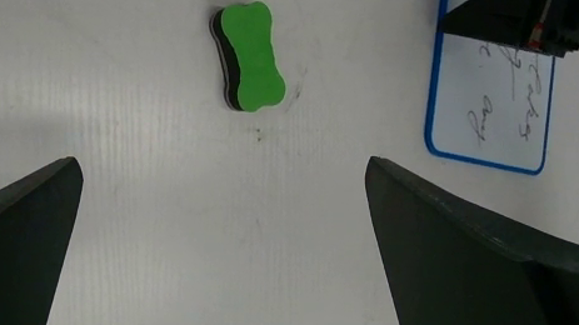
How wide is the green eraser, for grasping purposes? Somewhere near 0.036 meters.
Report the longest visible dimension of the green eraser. Roughly 0.070 meters at its longest.
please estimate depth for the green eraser 0.324 meters, roughly.
